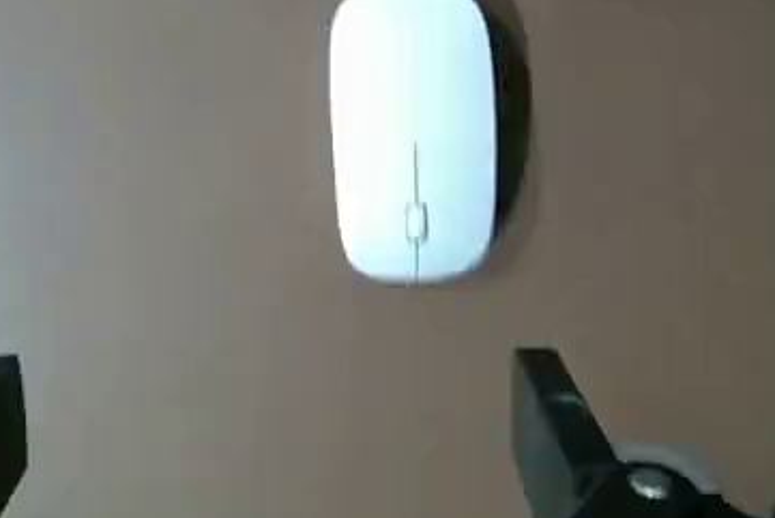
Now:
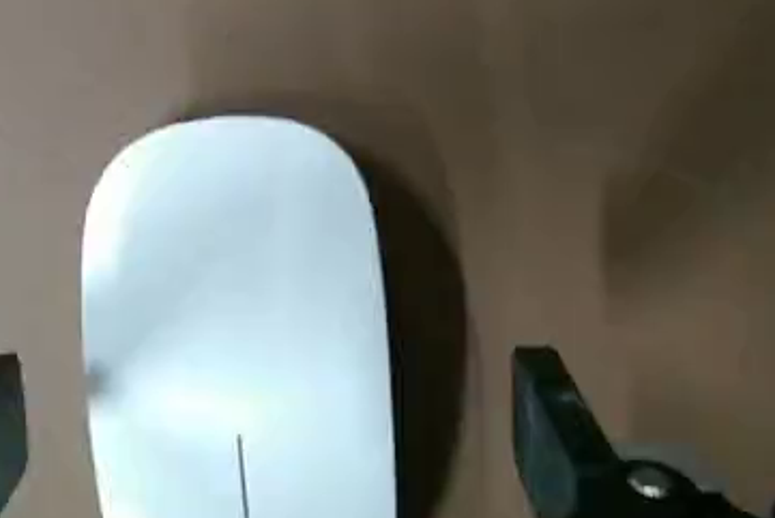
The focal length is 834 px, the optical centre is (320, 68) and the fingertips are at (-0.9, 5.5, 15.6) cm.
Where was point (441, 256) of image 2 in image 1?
[519, 66]
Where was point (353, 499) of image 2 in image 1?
[473, 187]
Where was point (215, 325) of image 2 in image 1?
[399, 90]
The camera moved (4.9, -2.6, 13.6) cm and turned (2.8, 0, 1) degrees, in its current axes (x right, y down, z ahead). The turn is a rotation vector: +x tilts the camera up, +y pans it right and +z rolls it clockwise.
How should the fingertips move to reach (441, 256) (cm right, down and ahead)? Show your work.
Same point in image 1: (519, 66)
Lens distortion: small
Without the rotation = (519, 66) rotated by (-2.8, 0, -1) degrees = (519, 103)
Parallax in y = 103 − 256 = -153 px
Pixels from centre = 103 − 68 = 35 px
Depth = (focal length × move down − pixels from centre × move ahead) ÷ parallax = (834 × (-2.6) − 35 × 13.6) ÷ (-153) = (-2168.4 − 476) ÷ (-153) = -2644.4 ÷ (-153) = 17.3 cm
Right of the camera = (x − centre x) × depth ÷ focal length = (441 − 320) × 17.3 ÷ 834 = 2.5 cm
Down from the camera = (y − centre y) × depth ÷ focal length = (256 − 68) × 17.3 ÷ 834 = 3.9 cm
From the fingertips = (right, down, depth) − fingertips = (2.5, 3.9, 17.3) − (-0.9, 5.5, 15.6) = (3.4, -1.6, 1.7) cm
Is that point where the fingertips would close? no
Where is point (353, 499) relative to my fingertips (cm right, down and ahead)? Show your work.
Same point in image 1: (473, 187)
Lens distortion: small
Without the rotation = (473, 187) rotated by (-2.8, 0, -1) degrees = (477, 226)
Parallax in y = 226 − 499 = -273 px
Pixels from centre = 226 − 68 = 158 px
Depth = (focal length × move down − pixels from centre × move ahead) ÷ parallax = (834 × (-2.6) − 158 × 13.6) ÷ (-273) = (-2168.4 − 2148.8) ÷ (-273) = -4317.2 ÷ (-273) = 15.8 cm
Right of the camera = (x − centre x) × depth ÷ focal length = (353 − 320) × 15.8 ÷ 834 = 0.6 cm
Down from the camera = (y − centre y) × depth ÷ focal length = (499 − 68) × 15.8 ÷ 834 = 8.2 cm
From the fingertips = (right, down, depth) − fingertips = (0.6, 8.2, 15.8) − (-0.9, 5.5, 15.6) = (1.5, 2.7, 0.2) cm
Is that point where the fingertips would close? no
